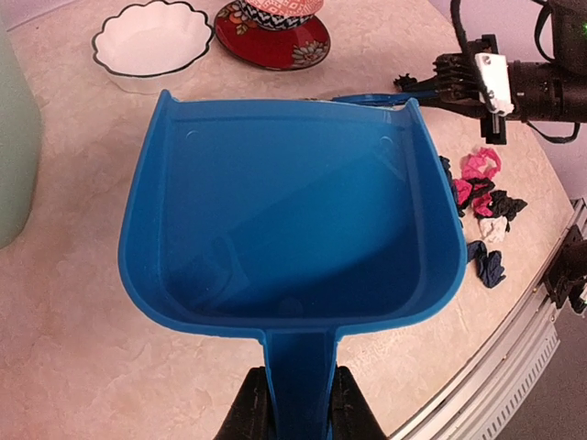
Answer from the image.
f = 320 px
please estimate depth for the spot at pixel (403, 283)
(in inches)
5
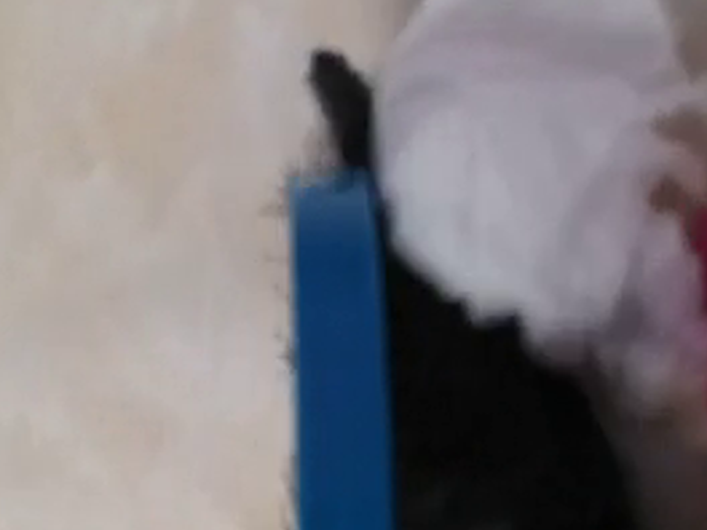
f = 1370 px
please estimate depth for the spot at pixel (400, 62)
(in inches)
6
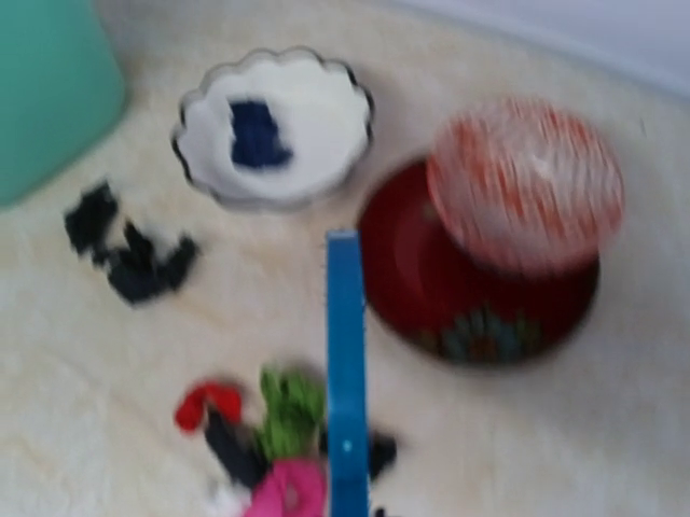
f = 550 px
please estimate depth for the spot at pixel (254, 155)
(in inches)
15
